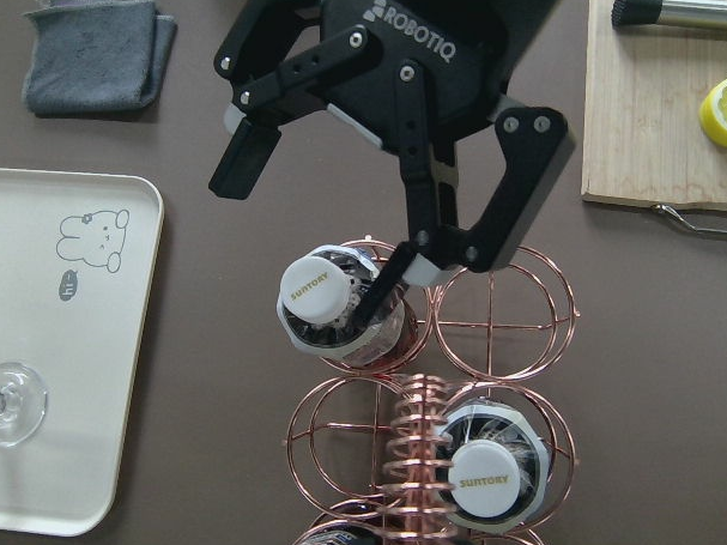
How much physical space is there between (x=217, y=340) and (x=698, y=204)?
0.43m

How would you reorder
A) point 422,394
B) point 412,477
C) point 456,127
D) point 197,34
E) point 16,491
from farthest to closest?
1. point 197,34
2. point 16,491
3. point 422,394
4. point 412,477
5. point 456,127

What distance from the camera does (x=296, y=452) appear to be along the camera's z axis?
45.5cm

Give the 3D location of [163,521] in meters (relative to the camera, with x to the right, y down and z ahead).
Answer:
(-0.161, 0.200, 0.449)

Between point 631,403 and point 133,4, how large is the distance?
589 millimetres

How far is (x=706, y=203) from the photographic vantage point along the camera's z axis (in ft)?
1.54

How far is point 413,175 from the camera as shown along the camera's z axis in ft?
0.60

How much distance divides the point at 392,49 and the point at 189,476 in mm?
393

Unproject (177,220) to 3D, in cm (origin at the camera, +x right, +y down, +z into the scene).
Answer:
(-16.8, -4.7, 50.9)

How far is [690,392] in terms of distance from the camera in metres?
0.45

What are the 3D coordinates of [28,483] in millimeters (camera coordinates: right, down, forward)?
(-276, 174, 461)

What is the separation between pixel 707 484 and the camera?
0.43 m

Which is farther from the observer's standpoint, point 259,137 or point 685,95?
point 685,95

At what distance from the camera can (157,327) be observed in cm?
48.7

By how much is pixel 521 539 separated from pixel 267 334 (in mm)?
259

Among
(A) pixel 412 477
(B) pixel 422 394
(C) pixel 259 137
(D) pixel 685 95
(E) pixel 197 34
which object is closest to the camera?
(C) pixel 259 137

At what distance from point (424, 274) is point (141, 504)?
378 millimetres

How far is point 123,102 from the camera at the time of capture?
20.51 inches

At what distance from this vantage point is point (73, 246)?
507 mm

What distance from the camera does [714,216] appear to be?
47.8 cm

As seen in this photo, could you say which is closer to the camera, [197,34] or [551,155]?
[551,155]

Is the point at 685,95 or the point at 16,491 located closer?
the point at 16,491

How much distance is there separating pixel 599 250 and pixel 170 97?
42.1 centimetres
